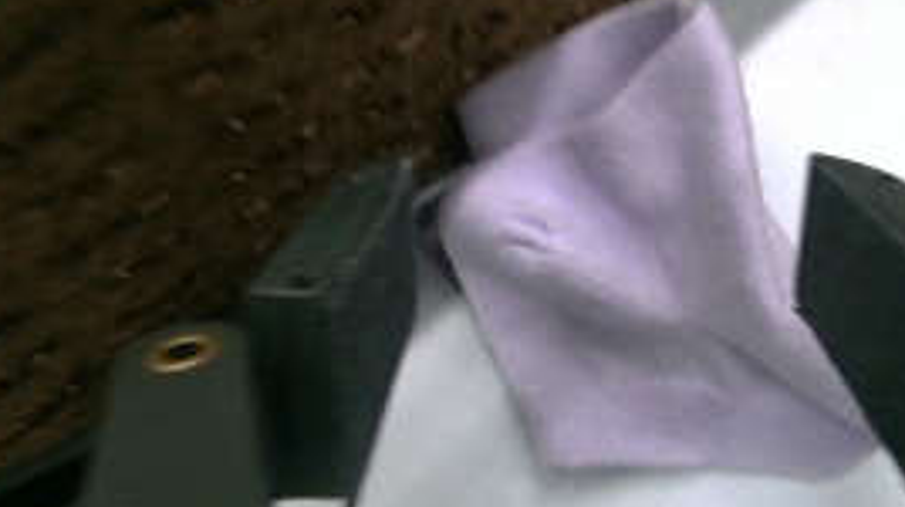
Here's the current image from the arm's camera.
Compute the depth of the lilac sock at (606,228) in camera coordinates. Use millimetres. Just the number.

157

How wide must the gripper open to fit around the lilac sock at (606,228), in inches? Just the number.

2.5

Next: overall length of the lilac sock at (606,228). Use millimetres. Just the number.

93

